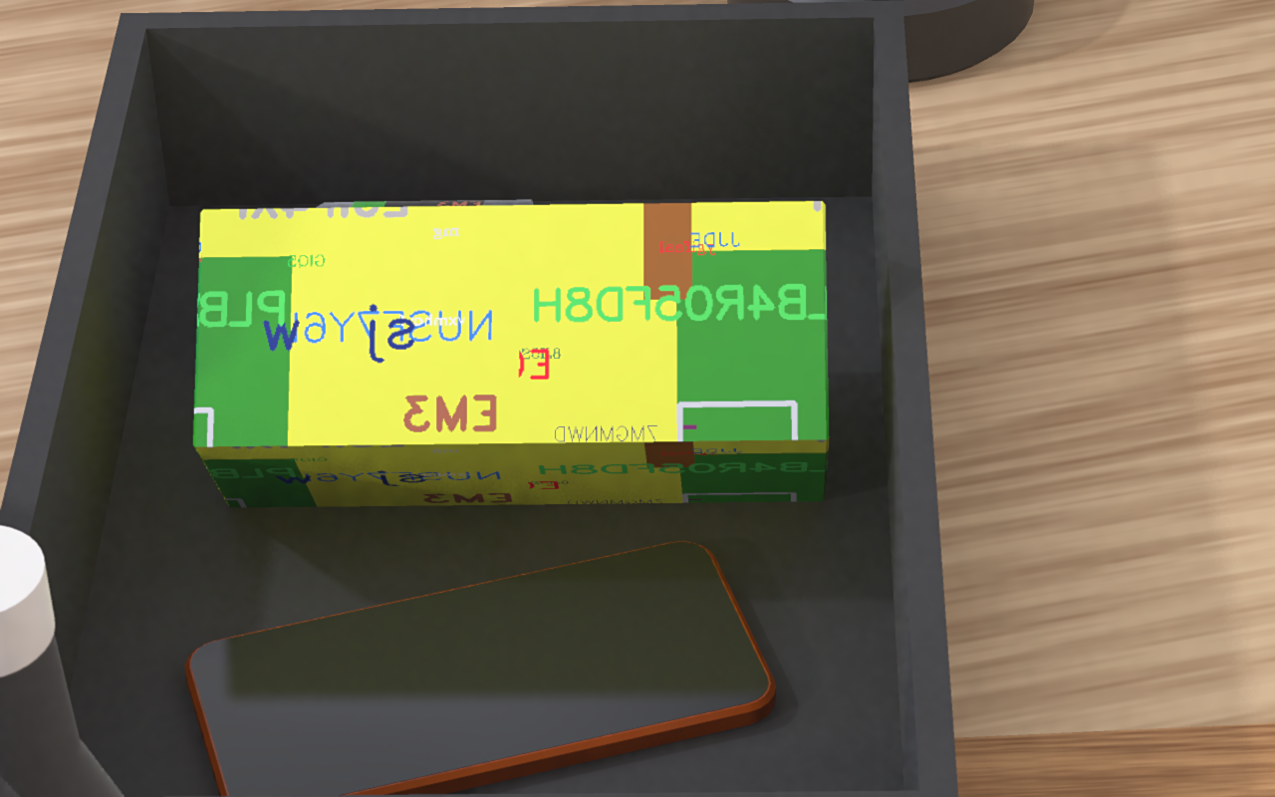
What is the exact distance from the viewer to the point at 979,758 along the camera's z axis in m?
1.032

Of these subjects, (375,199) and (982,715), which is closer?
(982,715)

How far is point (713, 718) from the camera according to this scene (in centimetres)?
103.4

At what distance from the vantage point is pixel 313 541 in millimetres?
1111

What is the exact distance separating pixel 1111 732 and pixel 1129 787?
2.2cm

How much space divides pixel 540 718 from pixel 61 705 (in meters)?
0.279

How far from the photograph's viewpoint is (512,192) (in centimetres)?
124.6

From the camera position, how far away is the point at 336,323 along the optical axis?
1065 mm

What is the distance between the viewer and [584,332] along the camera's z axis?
1062 millimetres

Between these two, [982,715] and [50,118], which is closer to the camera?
[982,715]

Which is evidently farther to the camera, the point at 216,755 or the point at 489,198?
the point at 489,198

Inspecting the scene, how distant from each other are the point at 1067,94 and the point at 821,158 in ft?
0.368

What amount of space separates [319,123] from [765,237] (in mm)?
222

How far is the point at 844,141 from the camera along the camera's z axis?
123.1 centimetres

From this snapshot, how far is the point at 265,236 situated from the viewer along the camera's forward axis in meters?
1.073

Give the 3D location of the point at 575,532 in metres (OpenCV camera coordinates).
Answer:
(-0.019, 0.041, 1.111)

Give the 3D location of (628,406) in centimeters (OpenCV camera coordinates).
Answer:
(-0.3, 0.2, 105.5)

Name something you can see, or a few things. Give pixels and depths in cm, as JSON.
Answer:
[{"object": "phone", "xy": [483, 680], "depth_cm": 104.8}]
